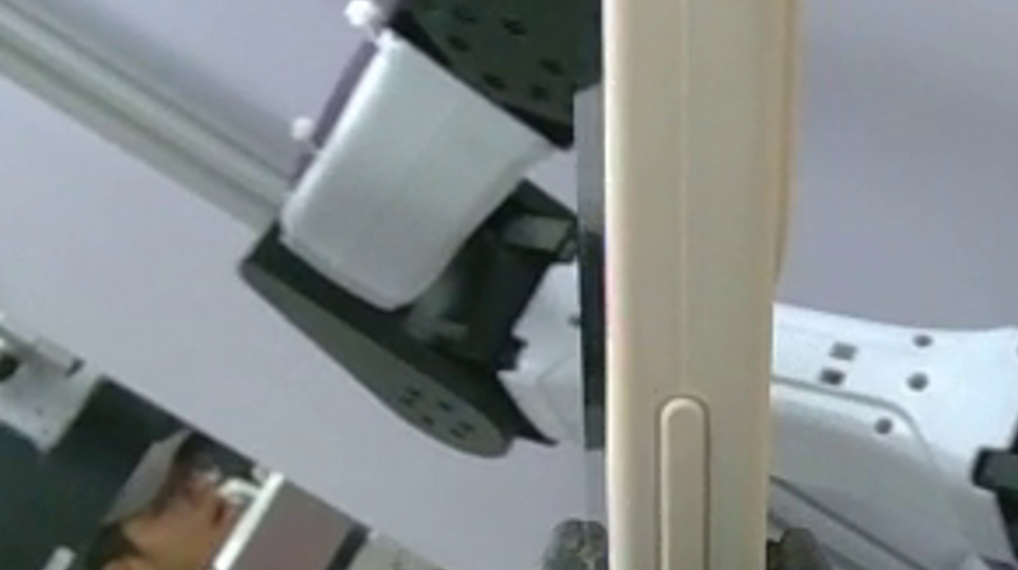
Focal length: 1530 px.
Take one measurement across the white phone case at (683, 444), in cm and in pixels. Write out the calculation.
Actual size ≈ 1.1 cm
Edge pixels: (606, 444), (767, 444)
Apparent size = 767 - 606 = 161 px
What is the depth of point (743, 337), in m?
0.097
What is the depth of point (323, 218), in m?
0.501
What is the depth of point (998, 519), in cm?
47.2
